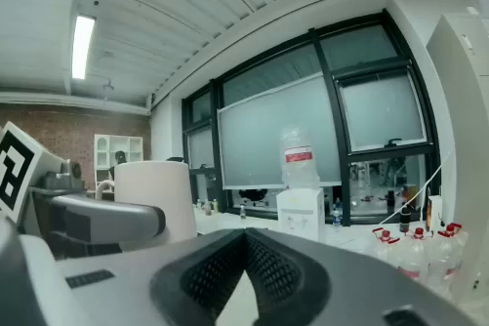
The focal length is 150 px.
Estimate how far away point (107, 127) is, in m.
2.42
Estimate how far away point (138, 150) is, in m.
2.77
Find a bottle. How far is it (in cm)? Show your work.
Location: (296, 150)
Opposite edges: (297, 126), (301, 186)
Size in pixels = sqrt((301 - 297)^2 + (186 - 126)^2) = 60 px
Physical size: about 43.1 cm
Distance = focal length * physical size / size in pixels = 150 * 43.1 / 60 = 107.8 cm
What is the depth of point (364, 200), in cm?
119.8
